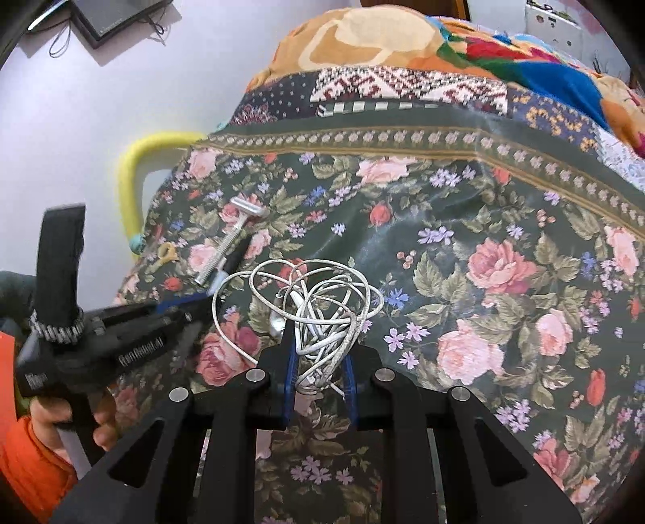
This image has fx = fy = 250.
1. From where this photo was taken, how far away is the spot at pixel (183, 196), in cm? Roughly is fine.
32 cm
2. Depth to the spot at pixel (280, 387), please. Measure in cm. Roughly is fine.
7 cm
3. Does the spot at pixel (331, 226) fall at a range of less than 30 cm from the camera? Yes or no?
Yes
4. Along the optical axis, what's the offset from the spot at pixel (365, 400) to the spot at pixel (279, 270), in cm? Roughly is fine.
12 cm
5. Determine whether the spot at pixel (131, 313) is positioned at a distance of less than 11 cm from the camera. Yes or no?
No
6. i need the depth for the spot at pixel (286, 378)
Measure in cm. Roughly is fine.
8 cm
